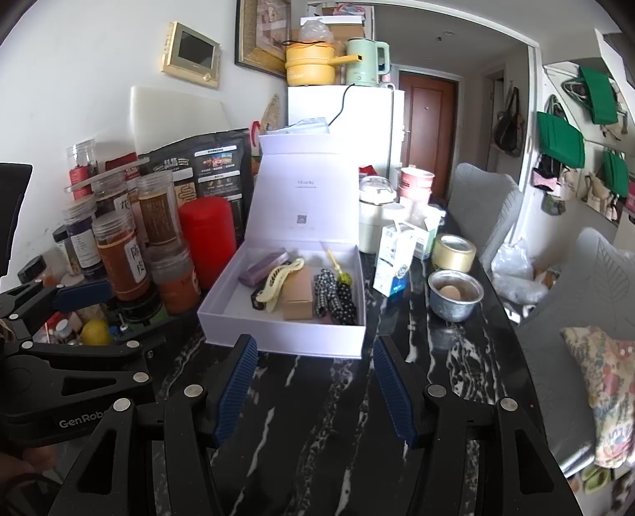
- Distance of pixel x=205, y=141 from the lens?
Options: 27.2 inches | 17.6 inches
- 17.6 inches
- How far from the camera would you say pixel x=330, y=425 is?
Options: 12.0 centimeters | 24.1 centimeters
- 24.1 centimeters
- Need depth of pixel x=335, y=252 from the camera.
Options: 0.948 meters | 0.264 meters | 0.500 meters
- 0.500 meters
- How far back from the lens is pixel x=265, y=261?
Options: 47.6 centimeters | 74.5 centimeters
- 47.6 centimeters
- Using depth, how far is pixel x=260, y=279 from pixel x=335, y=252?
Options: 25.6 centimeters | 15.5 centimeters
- 15.5 centimeters
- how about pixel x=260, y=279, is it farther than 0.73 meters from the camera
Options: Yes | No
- No
